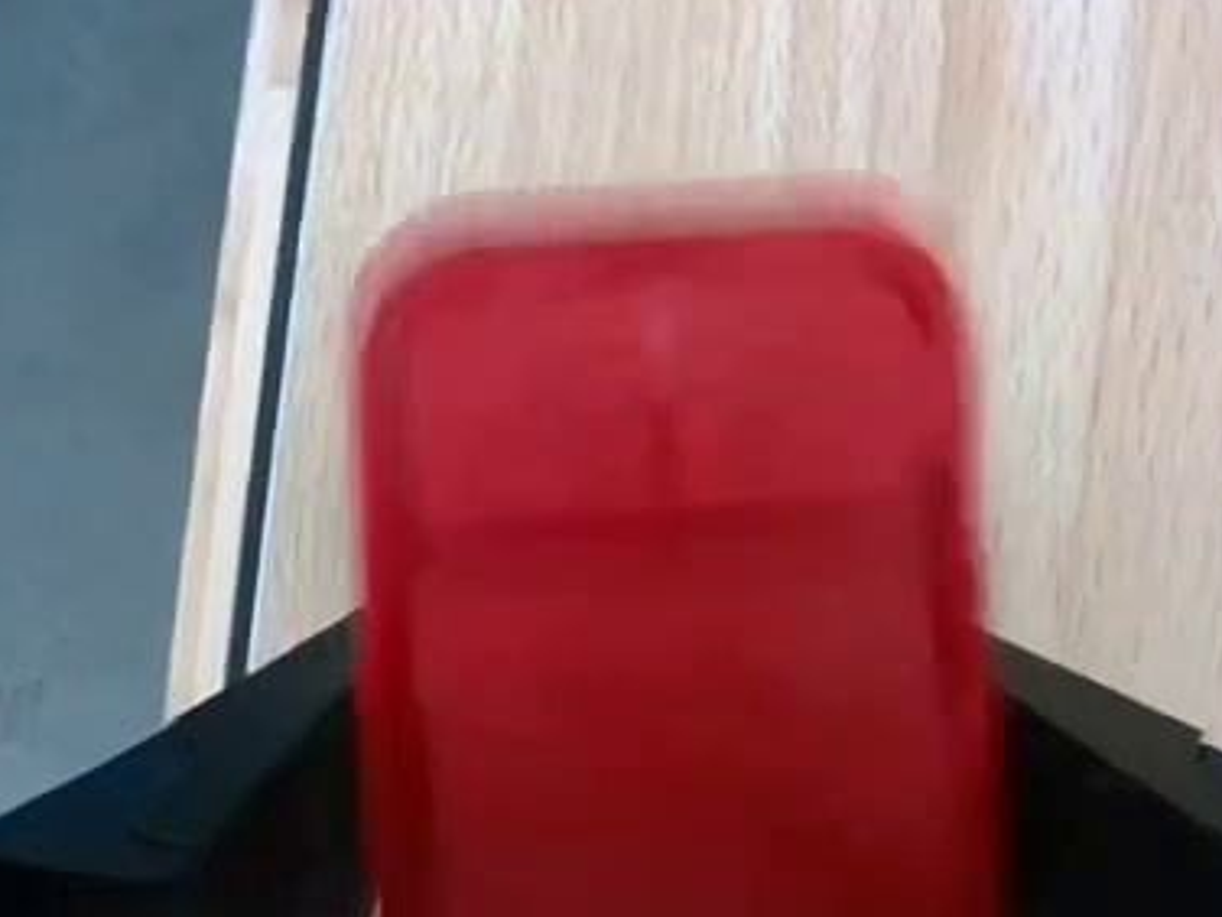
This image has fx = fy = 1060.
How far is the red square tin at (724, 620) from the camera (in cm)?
7.9
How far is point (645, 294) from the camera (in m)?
0.078
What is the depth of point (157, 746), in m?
0.074
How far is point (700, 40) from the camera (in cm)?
15.8
